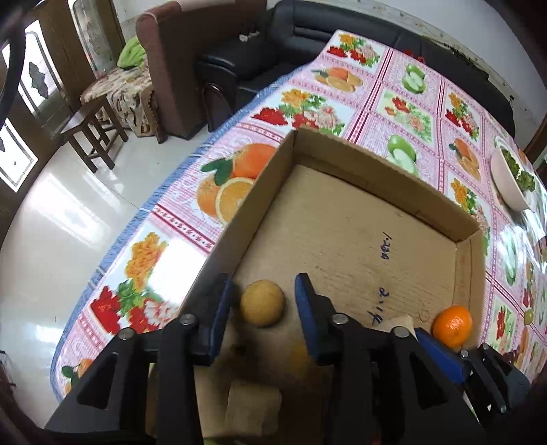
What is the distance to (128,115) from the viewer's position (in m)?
1.191

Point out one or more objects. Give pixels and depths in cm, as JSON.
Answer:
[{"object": "table", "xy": [393, 103], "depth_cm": 23.8}, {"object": "shallow cardboard box", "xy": [342, 219], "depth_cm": 15.5}]

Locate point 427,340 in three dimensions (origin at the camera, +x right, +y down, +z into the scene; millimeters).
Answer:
(105, 74, 89)

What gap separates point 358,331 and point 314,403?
0.261 ft

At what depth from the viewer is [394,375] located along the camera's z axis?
0.156 feet

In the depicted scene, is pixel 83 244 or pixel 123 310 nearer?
pixel 123 310

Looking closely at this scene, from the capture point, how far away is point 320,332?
0.073 meters

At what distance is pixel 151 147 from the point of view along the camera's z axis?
129.2 centimetres

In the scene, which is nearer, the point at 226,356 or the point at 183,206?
the point at 226,356

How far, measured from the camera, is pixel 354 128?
0.679 ft

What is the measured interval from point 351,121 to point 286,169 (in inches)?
4.88

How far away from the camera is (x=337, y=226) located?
0.500 ft

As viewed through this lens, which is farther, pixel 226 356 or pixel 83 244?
pixel 83 244

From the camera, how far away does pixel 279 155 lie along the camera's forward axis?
0.144 meters

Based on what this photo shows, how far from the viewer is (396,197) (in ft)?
0.505

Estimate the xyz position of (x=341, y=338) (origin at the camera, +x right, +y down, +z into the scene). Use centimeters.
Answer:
(3.0, 4.4, 6.8)

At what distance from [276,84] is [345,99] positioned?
3.79 inches

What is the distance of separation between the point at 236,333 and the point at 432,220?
18.8cm
